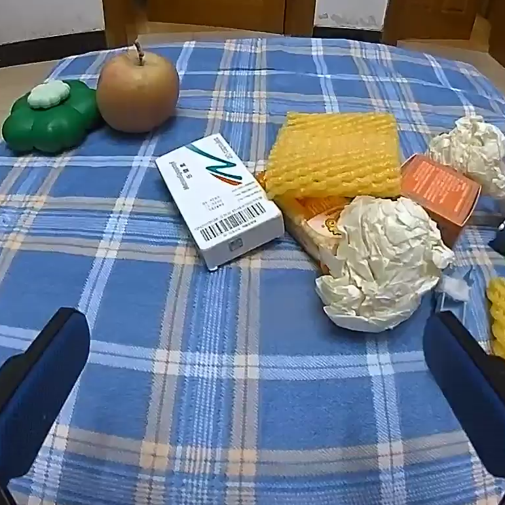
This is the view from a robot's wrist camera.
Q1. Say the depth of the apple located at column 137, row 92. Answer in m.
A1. About 0.284 m.

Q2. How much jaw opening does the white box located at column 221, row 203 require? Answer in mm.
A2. About 49 mm.

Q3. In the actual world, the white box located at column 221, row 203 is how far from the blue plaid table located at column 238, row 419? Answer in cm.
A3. About 11.9 cm.

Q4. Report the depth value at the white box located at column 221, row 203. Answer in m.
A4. About 0.230 m.

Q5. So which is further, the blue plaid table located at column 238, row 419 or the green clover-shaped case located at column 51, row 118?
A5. The green clover-shaped case.

